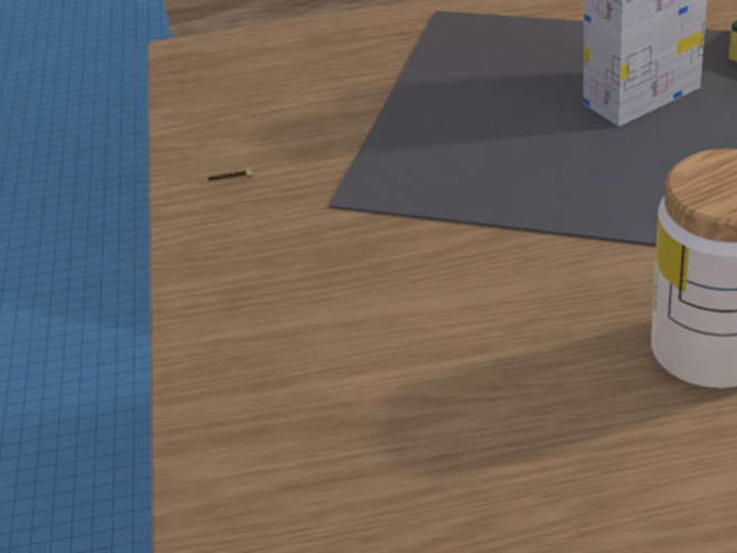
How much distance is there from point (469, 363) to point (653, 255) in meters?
0.15

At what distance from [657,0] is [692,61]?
72 mm

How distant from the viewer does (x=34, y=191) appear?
212.2 cm

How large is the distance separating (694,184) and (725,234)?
0.112 feet

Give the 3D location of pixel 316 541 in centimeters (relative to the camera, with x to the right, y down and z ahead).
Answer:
(-2.7, 13.6, 65.7)

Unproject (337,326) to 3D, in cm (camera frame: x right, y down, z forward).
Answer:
(-1.9, 3.0, 78.0)

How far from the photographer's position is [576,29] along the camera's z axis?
39.90 inches

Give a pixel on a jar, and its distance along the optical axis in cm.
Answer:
(722, 267), 64.6 cm

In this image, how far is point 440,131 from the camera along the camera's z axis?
924mm

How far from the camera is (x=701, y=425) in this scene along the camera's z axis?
0.69 metres

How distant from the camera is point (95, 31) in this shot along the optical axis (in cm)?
252.2

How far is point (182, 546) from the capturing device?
663 millimetres

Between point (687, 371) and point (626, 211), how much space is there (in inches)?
6.33

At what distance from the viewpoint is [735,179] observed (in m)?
0.66

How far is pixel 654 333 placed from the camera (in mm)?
718
